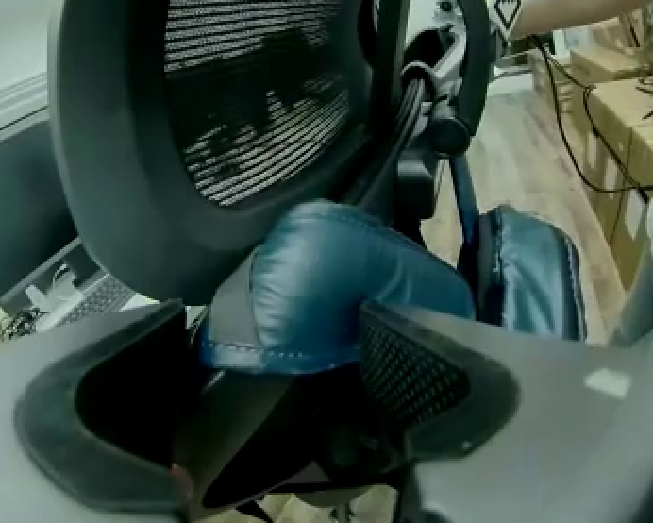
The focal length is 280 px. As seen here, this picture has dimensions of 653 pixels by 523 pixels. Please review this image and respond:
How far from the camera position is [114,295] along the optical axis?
540mm

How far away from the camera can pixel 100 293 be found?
1.807 ft

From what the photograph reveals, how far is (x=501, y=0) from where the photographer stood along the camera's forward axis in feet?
0.77

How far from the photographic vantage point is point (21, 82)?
4.574 feet

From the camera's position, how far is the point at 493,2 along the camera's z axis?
233mm
